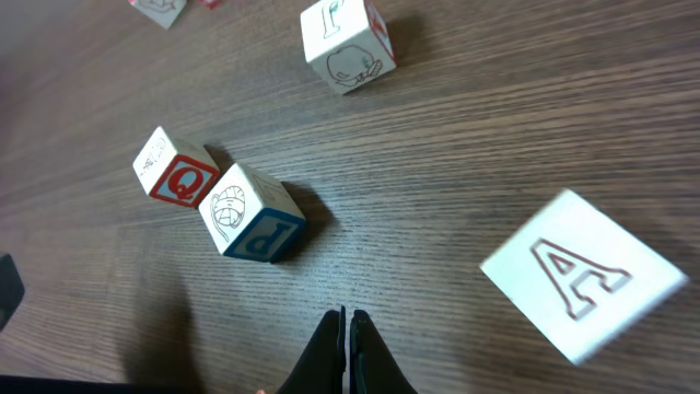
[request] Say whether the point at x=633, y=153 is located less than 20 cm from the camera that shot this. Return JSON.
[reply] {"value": true}
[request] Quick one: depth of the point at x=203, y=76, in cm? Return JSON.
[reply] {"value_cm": 24.2}
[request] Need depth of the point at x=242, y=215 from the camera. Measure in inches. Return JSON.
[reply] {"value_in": 5.7}
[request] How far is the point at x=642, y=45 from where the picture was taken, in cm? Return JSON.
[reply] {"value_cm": 11.5}
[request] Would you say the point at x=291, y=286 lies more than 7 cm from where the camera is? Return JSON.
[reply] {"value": true}
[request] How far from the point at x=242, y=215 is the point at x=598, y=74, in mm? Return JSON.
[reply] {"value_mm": 139}
